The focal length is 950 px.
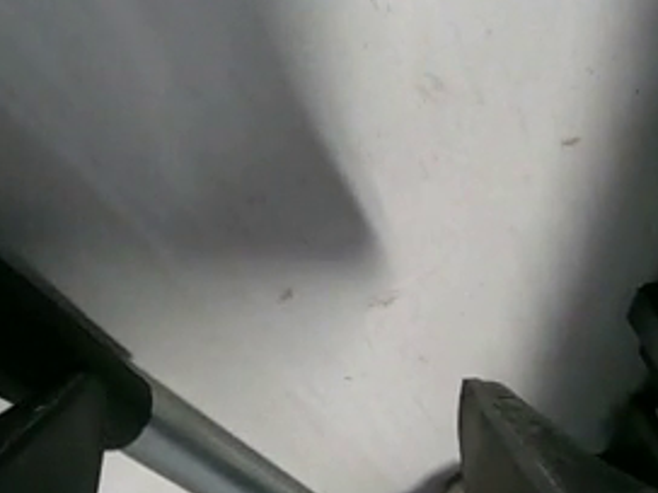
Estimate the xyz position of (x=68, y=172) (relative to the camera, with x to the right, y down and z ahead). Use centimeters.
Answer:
(-3.7, -1.1, 13.7)

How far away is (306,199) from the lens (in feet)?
0.51

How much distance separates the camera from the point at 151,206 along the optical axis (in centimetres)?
14.6

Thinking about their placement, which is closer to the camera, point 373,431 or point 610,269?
point 610,269

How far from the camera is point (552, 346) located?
0.683 ft

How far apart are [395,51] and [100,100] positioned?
4.2 cm

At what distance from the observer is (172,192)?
0.14 meters

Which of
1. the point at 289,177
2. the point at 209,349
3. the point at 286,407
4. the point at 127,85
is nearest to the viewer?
the point at 127,85

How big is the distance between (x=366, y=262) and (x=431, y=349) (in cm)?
3.5

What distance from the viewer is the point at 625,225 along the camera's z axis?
0.18m

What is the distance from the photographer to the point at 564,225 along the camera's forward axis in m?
0.18

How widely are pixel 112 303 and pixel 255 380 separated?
39mm

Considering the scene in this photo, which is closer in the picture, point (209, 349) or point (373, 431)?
point (209, 349)

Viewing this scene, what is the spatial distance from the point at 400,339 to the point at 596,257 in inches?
1.64

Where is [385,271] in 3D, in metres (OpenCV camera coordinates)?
(0.010, 0.005, 0.173)

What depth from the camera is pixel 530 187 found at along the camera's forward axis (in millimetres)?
167

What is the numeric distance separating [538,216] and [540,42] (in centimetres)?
3.9

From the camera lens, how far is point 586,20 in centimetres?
14.3

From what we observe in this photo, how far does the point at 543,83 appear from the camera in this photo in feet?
0.49

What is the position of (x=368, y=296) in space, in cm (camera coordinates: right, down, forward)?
(0.7, 0.9, 17.7)

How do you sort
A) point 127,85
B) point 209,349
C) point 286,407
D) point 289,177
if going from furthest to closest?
point 286,407
point 209,349
point 289,177
point 127,85

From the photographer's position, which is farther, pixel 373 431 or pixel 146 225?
pixel 373 431

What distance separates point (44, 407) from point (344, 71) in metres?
0.06
